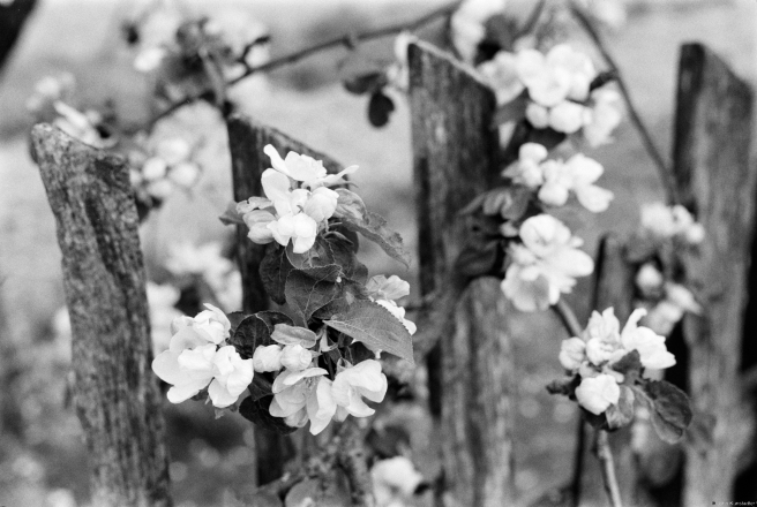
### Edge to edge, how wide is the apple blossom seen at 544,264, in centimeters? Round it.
5 centimeters.

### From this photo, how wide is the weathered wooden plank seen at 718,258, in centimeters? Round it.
7 centimeters.

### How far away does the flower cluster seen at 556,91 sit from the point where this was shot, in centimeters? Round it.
84 centimeters.

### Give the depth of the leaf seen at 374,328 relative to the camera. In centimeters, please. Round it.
65 centimeters.

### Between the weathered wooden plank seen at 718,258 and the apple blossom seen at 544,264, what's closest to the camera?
The apple blossom.

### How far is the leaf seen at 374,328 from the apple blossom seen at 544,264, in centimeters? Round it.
21 centimeters.

